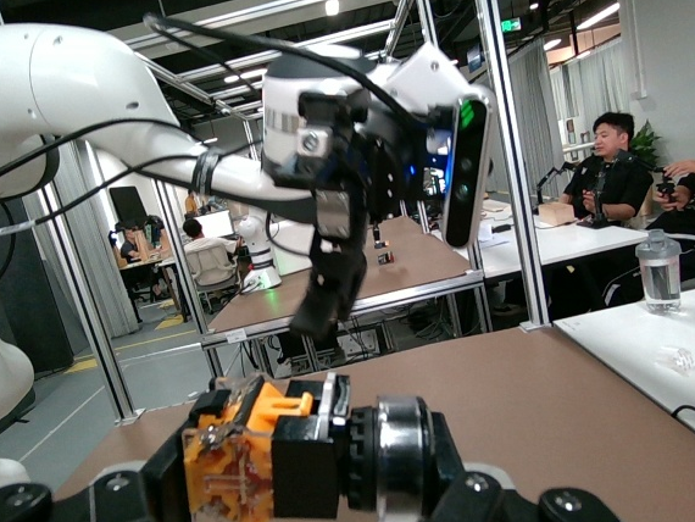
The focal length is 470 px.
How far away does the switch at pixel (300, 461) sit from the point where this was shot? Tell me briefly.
Close to 11.8 centimeters.
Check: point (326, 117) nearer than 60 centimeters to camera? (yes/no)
yes
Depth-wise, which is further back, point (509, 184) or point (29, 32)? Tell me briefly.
Point (509, 184), by depth.
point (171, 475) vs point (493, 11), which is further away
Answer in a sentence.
That would be point (493, 11).
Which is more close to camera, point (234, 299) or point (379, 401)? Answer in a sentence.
Point (379, 401) is closest.
